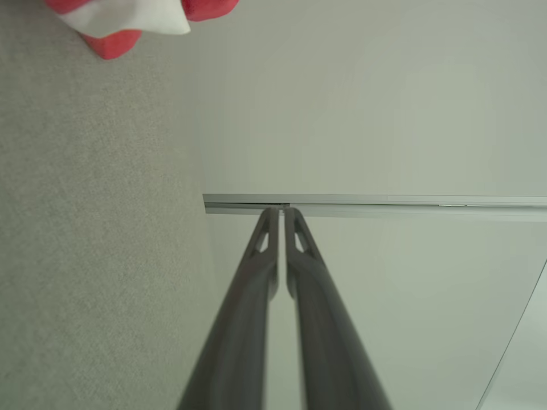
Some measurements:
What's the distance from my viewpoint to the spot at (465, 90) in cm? around 58cm
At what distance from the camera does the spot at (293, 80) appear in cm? around 61cm
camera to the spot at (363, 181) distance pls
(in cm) around 69cm
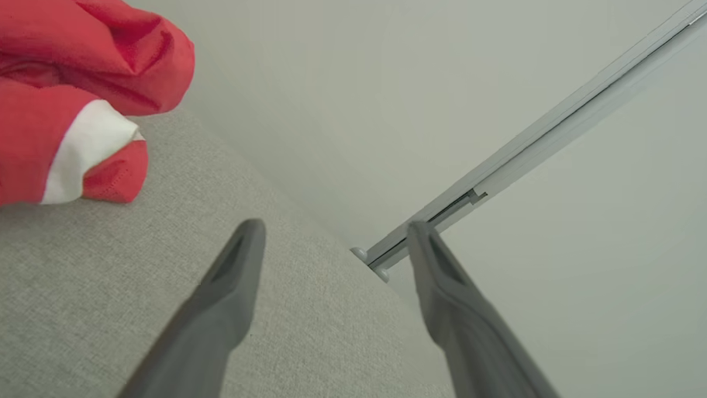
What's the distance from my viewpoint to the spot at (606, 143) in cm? around 66cm
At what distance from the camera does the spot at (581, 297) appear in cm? around 79cm
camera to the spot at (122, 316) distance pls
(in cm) around 20cm
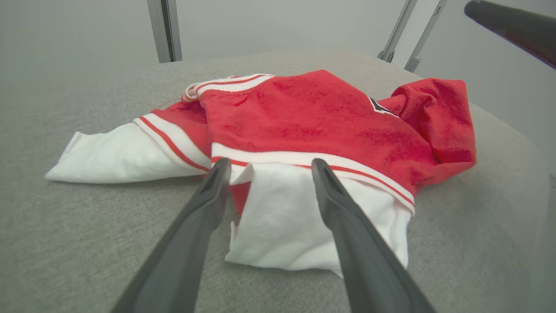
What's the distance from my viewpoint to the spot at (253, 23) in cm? around 64cm
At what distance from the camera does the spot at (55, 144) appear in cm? around 16cm
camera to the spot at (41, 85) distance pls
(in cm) around 21cm
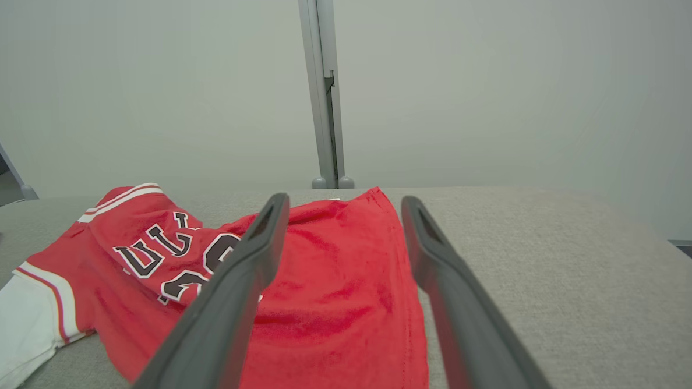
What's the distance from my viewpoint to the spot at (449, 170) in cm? around 68cm
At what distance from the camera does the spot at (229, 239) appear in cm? around 28cm
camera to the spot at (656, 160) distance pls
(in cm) around 59cm
